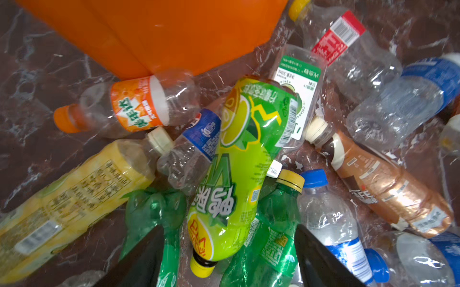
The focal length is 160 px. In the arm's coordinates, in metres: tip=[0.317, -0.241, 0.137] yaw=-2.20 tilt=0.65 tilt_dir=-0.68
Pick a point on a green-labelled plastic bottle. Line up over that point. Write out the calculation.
Green-labelled plastic bottle: pixel (264, 262)
Where the gripper would land: (225, 215)
Error right in the picture ≈ 0.040 m
Error up in the picture ≈ -0.048 m
Picture right, in the arm's axes = (cos(yaw), sin(yaw)) = (cos(-2.20), sin(-2.20)) = (-0.589, -0.808)
Picture up, in the arm's axes = (-sin(yaw), cos(yaw)) = (0.808, -0.589)
Move = error right × picture right + error up × picture up = 0.040 × (-0.589, -0.808) + (-0.048) × (0.808, -0.589) = (-0.062, -0.004) m
Target = tip + move = (0.317, -0.241) + (-0.062, -0.004) = (0.255, -0.245) m
Distance to move = √((-0.062)² + (-0.004)²) = 0.062 m
Lined up already (within 0.02 m)? 0.062 ≥ 0.02, so no
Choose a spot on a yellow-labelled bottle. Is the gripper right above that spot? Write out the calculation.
Yellow-labelled bottle: pixel (55, 216)
Where the gripper would land: (225, 215)
Error right in the picture ≈ -0.159 m
Error up in the picture ≈ -0.002 m
Picture right, in the arm's axes = (cos(yaw), sin(yaw)) = (cos(-2.20), sin(-2.20)) = (-0.589, -0.808)
Picture up, in the arm's axes = (-sin(yaw), cos(yaw)) = (0.808, -0.589)
Move = error right × picture right + error up × picture up = -0.159 × (-0.589, -0.808) + (-0.002) × (0.808, -0.589) = (0.092, 0.130) m
Target = tip + move = (0.317, -0.241) + (0.092, 0.130) = (0.409, -0.111) m
Distance to move = √(0.092² + 0.130²) = 0.159 m
Lined up (within 0.02 m)? 0.159 ≥ 0.02, so no
